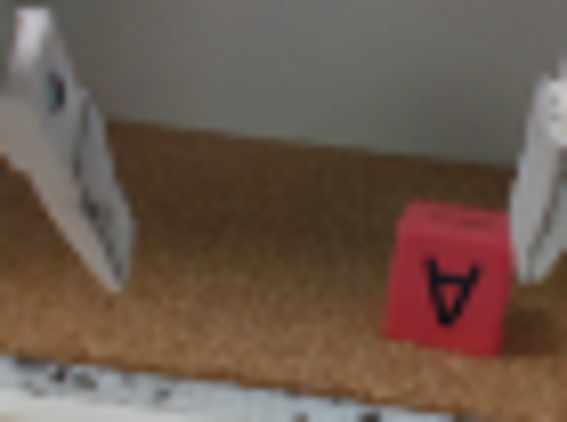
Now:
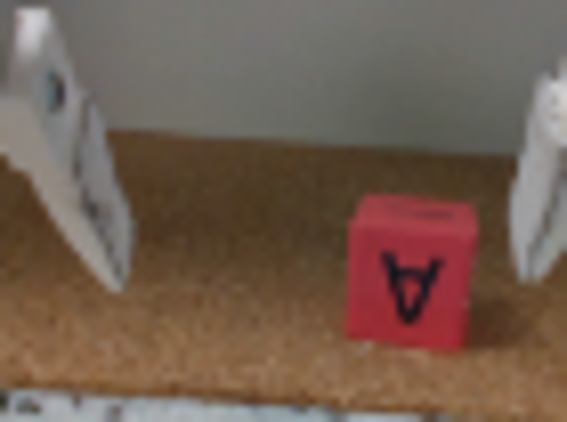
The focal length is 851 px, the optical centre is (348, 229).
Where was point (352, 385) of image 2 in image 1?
[386, 383]
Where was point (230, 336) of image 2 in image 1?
[274, 329]
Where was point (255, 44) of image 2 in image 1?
[314, 49]
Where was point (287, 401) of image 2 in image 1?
[325, 393]
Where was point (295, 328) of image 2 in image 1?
[336, 325]
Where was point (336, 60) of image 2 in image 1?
[392, 68]
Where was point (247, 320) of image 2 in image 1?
[291, 315]
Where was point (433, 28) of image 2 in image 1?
[490, 41]
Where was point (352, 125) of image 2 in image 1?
[405, 133]
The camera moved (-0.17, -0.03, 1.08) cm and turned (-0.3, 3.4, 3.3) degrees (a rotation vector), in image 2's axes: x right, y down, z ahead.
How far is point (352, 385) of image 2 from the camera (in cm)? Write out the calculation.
Match in image 1: (386, 383)
Lens distortion: small
Without the rotation = (386, 383) rotated by (0.3, -3.4, -3.3) degrees = (344, 377)
Disparity in x = 344 - 352 = -8 px, too small to triangulate
Depth by eye ≈ 22.2 cm
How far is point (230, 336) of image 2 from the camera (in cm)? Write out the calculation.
Match in image 1: (274, 329)
Lens distortion: small
Without the rotation = (274, 329) rotated by (0.3, -3.4, -3.3) degrees = (229, 331)
Disparity in y = 331 - 336 = -5 px, too small to triangulate
Depth by eye ≈ 24.6 cm
